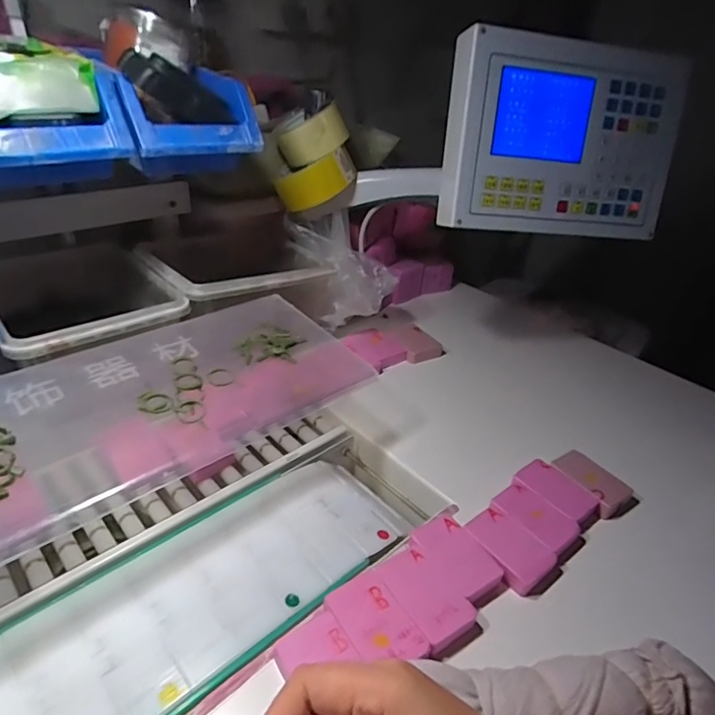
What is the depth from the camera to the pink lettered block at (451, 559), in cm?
41.7
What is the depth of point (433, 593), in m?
0.369
